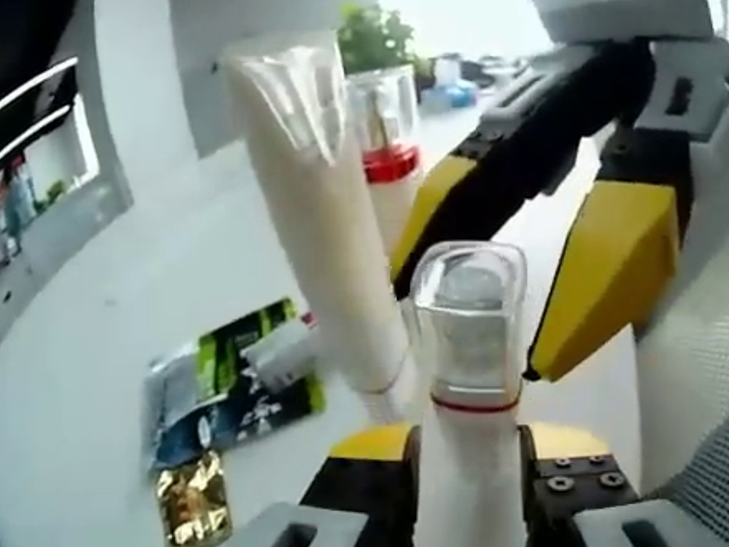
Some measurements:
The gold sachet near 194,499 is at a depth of 16.6 centimeters.
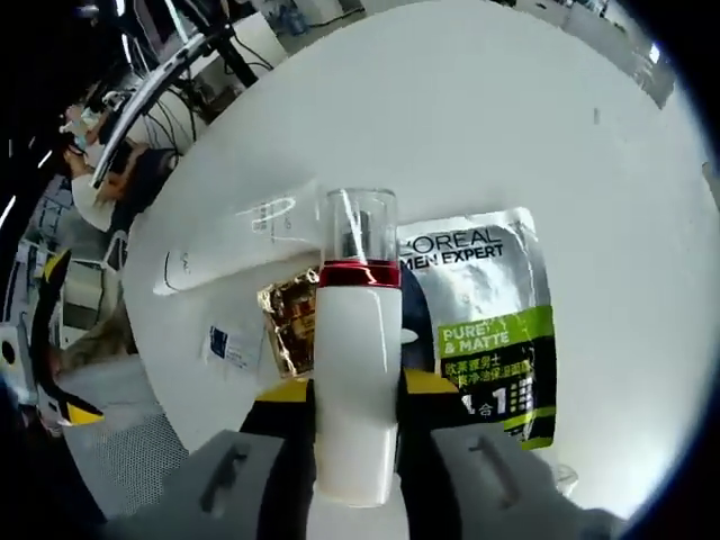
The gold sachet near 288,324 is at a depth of 14.5 centimeters.
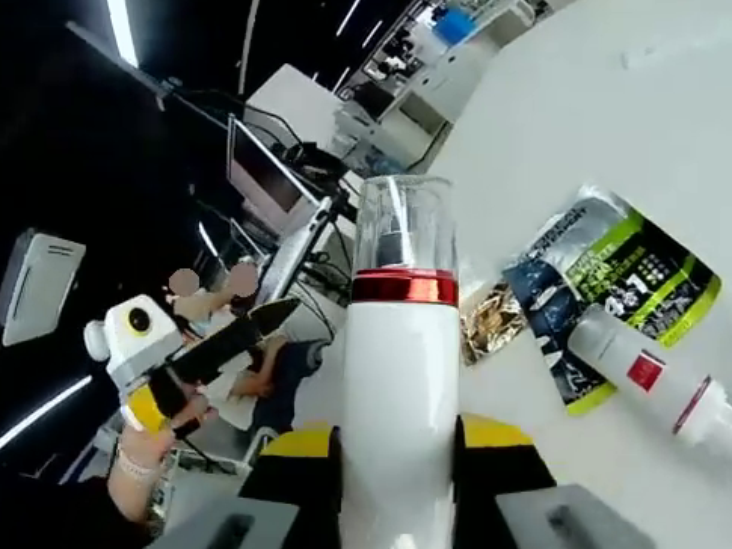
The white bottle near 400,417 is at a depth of 8.7 centimeters.
